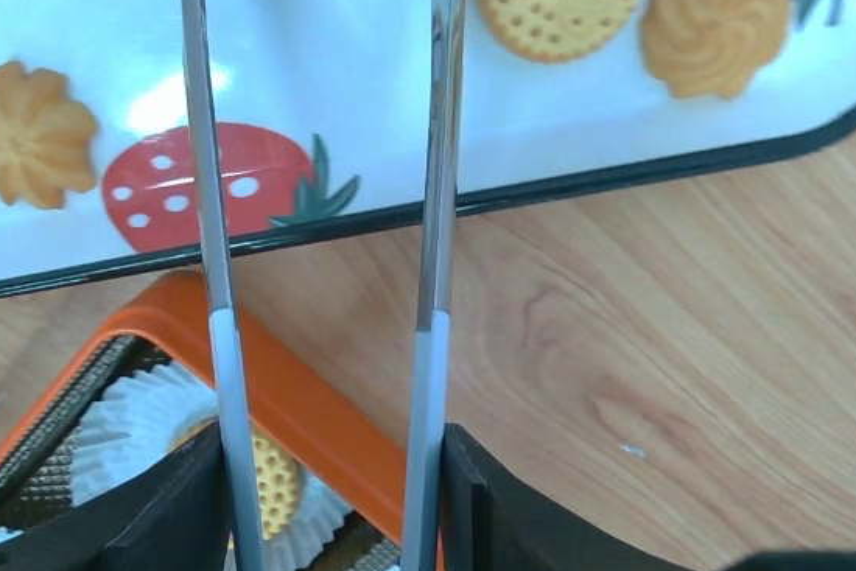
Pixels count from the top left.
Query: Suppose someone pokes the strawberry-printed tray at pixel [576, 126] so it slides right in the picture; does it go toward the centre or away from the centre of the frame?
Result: away from the centre
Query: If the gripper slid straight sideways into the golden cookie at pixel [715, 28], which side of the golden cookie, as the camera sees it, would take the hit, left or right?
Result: left
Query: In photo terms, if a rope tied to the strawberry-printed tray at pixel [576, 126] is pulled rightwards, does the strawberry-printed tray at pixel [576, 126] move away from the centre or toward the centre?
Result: away from the centre
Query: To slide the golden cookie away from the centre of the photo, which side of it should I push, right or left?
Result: left
